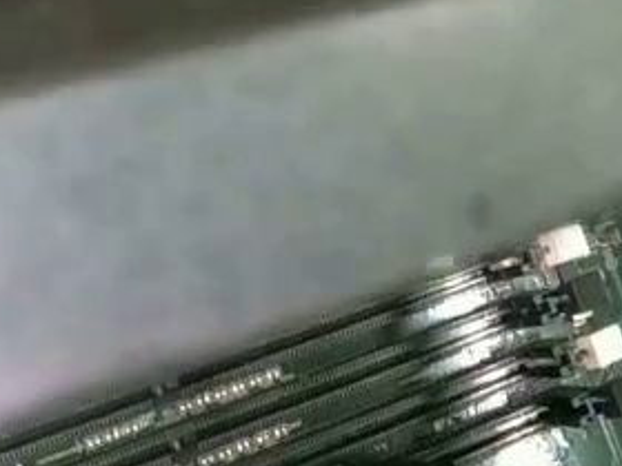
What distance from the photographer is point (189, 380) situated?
167 millimetres

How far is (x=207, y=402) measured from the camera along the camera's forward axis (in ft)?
0.55

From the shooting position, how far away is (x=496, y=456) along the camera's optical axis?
0.582 feet

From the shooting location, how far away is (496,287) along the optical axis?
180mm

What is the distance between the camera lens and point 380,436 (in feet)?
0.57

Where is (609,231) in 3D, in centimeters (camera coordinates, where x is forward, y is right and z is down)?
(19.1, 6.6, 0.0)

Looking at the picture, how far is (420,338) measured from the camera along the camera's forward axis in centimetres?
17.7

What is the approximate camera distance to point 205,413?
0.17 metres

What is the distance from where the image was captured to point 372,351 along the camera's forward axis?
0.573 ft

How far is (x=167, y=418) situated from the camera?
0.17m
